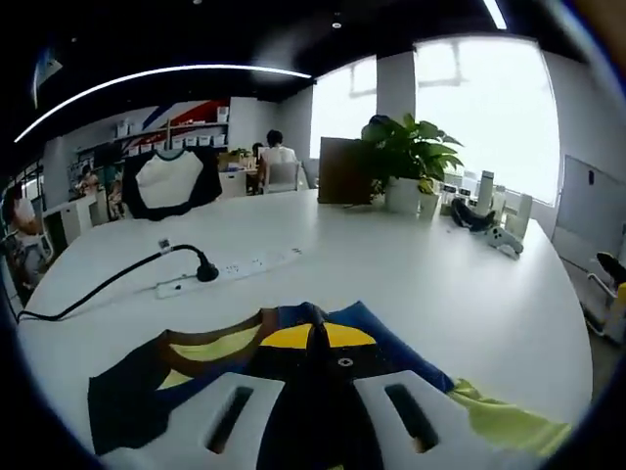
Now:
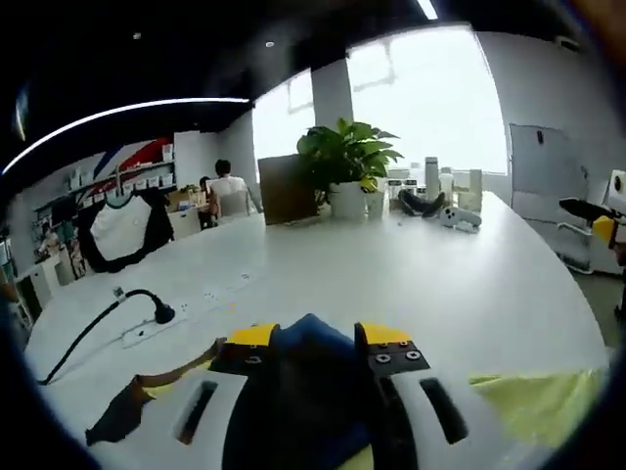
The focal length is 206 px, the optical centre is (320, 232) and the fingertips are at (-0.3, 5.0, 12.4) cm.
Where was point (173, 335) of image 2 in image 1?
[213, 295]
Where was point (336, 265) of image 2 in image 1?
[387, 259]
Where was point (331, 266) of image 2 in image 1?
[381, 259]
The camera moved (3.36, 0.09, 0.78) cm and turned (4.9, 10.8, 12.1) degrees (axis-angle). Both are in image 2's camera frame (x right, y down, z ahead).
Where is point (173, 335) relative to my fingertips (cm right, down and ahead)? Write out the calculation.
Same point in image 1: (213, 295)
Lens distortion: too large to triangulate
Depth ≈ 19.9 cm
Right of the camera ≈ -19.8 cm
Down from the camera ≈ 13.9 cm
From the fingertips = (right, down, depth) - fingertips = (-19.8, 13.9, 19.9) - (-0.3, 5.0, 12.4) = (-19.5, 8.9, 7.5) cm
Would closing now pinch that exact spot? no
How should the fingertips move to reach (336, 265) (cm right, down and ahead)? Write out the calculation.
Same point in image 1: (387, 259)
Lens distortion: too large to triangulate
Depth ≈ 37.3 cm
Right of the camera ≈ 3.0 cm
Down from the camera ≈ 6.1 cm
From the fingertips = (right, down, depth) - fingertips = (3.0, 6.1, 37.3) - (-0.3, 5.0, 12.4) = (3.3, 1.1, 24.9) cm
Would closing now pinch that exact spot? no
